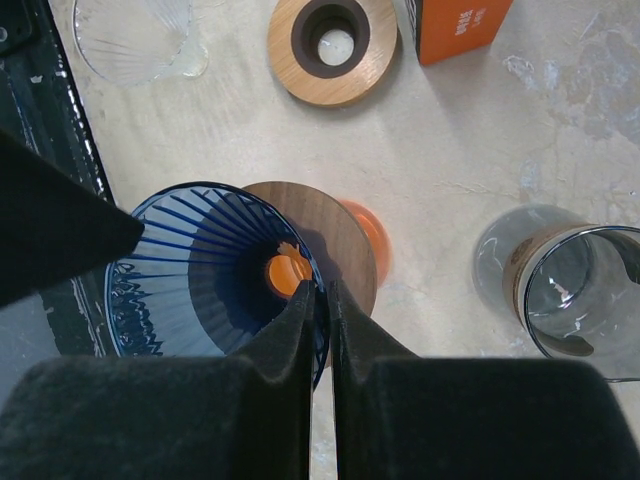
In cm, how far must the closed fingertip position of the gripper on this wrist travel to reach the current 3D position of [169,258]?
7.2

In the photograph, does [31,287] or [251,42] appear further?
[251,42]

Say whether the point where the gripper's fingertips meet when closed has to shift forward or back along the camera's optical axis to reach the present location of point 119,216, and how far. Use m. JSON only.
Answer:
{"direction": "back", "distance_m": 0.021}

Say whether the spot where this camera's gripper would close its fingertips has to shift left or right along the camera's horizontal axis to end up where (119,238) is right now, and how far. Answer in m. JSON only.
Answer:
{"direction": "left", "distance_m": 0.068}

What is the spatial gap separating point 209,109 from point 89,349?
0.27 meters

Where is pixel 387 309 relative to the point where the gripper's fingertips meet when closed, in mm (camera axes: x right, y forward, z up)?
(52, 179, -38)

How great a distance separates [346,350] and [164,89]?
0.35 m

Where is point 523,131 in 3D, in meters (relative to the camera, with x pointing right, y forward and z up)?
(0.147, 0.291, 0.085)

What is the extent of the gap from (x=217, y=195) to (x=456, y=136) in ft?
0.71

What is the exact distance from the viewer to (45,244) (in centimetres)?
10.9

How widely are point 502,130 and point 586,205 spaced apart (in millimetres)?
83

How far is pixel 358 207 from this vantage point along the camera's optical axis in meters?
0.32

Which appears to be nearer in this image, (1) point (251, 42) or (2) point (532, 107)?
(2) point (532, 107)

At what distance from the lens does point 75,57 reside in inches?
14.79

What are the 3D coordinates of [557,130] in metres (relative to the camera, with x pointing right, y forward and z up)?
(0.170, 0.286, 0.084)

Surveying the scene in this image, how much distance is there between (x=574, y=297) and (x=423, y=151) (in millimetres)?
159

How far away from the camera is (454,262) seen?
31.3 centimetres

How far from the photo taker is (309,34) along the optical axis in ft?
1.00

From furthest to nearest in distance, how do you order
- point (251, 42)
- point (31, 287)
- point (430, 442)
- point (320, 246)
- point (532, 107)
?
point (251, 42)
point (532, 107)
point (320, 246)
point (31, 287)
point (430, 442)

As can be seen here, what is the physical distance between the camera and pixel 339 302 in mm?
116

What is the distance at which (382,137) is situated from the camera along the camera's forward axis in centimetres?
31.6

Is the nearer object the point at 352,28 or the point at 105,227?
the point at 105,227

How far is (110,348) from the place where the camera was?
0.39 meters

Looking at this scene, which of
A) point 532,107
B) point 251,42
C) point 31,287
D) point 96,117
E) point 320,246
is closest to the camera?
point 31,287

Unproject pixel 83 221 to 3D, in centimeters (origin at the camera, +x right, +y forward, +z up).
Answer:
(-7.4, 11.8, 0.7)

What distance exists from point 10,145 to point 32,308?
0.40 m

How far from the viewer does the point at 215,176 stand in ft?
1.16
